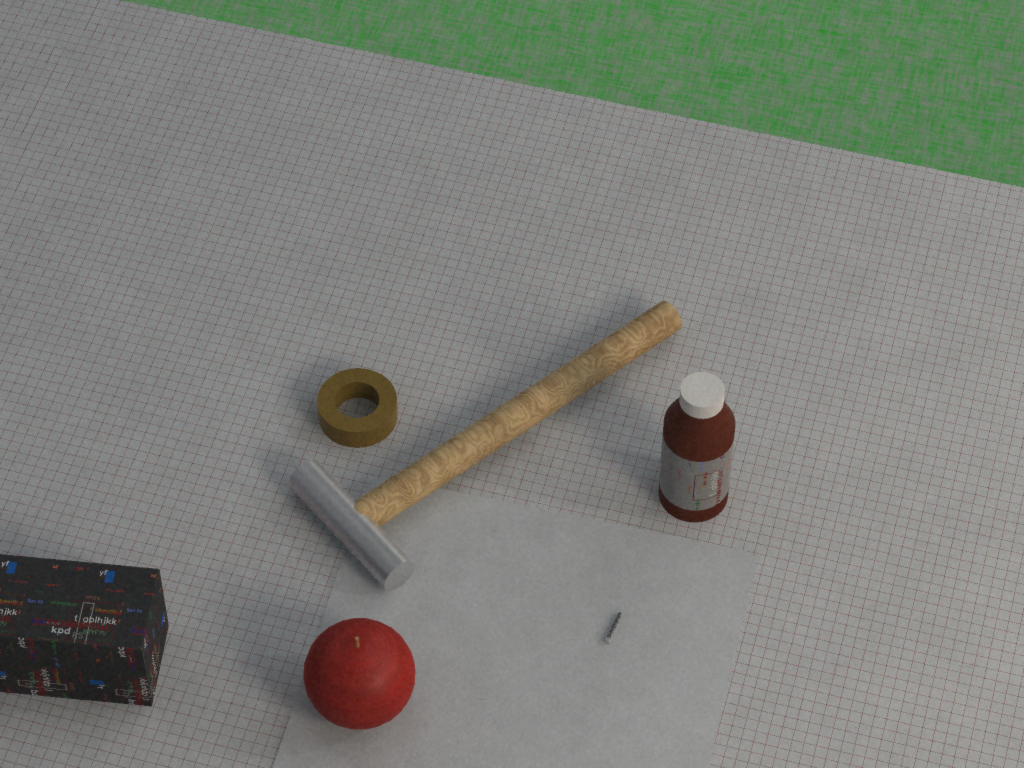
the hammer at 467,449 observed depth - 2.1 m.
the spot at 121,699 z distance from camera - 2.0 m.
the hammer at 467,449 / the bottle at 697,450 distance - 0.2 m.
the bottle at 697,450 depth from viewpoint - 2.0 m.
